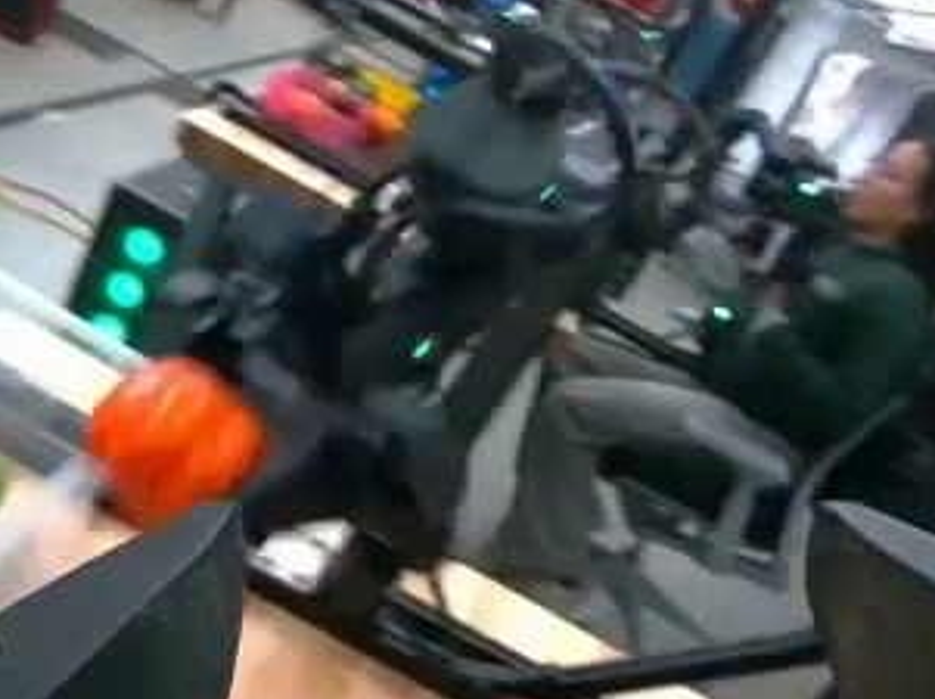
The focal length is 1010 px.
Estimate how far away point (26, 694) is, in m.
0.065
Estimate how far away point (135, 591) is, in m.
0.081
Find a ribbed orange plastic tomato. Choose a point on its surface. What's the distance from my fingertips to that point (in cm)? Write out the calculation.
Where the fingertips would meet: pixel (540, 554), depth ≈ 11.0 cm
Ribbed orange plastic tomato: pixel (175, 430), depth ≈ 43.8 cm
Forward = object depth - fingertip depth = 43.8 - 11.0 = 32.8 cm
Right of the fingertips ≈ -12.8 cm
Down from the fingertips ≈ 0.4 cm
Total distance = √(forward² + right² + down²) = √(32.8² + (-12.8)² + 0.4²) = 35.2 cm
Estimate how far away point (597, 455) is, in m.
2.265
